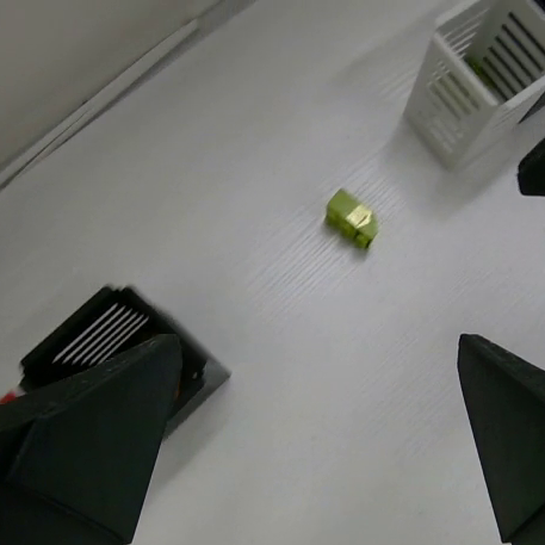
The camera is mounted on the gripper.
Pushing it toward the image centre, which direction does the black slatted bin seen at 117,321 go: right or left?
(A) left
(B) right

(B)

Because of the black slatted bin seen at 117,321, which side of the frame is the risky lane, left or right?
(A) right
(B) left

(B)

